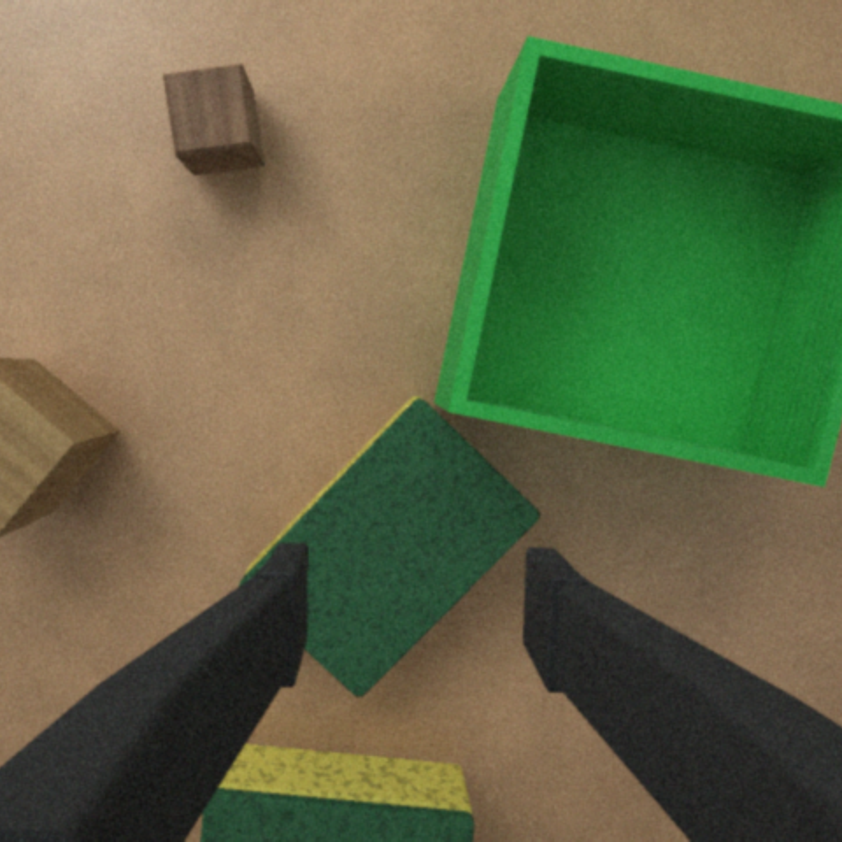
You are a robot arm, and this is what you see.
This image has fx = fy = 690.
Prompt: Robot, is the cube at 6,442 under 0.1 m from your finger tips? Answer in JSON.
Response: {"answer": false}

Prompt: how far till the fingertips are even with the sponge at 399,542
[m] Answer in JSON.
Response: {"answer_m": 0.107}

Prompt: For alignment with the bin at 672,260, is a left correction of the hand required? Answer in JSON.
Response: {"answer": false}

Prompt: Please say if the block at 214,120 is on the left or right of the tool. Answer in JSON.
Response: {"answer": "left"}

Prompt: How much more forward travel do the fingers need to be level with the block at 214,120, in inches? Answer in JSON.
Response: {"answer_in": 4.0}

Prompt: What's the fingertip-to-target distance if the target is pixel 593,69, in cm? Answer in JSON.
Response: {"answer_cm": 18.6}

